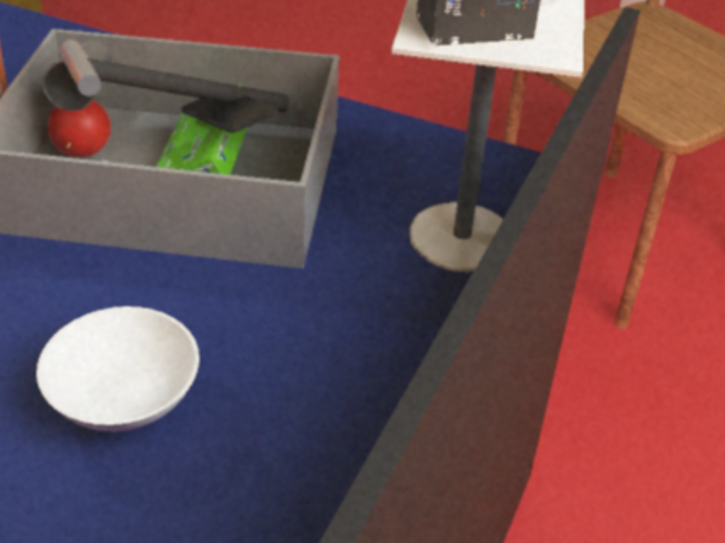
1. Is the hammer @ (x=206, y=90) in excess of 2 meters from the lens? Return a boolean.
False
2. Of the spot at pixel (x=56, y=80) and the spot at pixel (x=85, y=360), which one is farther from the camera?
The spot at pixel (x=56, y=80)
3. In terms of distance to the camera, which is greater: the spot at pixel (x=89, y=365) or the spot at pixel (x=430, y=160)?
The spot at pixel (x=430, y=160)
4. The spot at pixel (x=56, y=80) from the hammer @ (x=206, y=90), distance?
0.2 meters
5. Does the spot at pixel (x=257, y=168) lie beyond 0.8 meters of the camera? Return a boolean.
True
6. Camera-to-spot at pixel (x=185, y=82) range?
1.3 meters
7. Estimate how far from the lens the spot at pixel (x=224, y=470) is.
1.0 meters
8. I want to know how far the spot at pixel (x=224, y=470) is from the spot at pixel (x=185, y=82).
0.5 meters
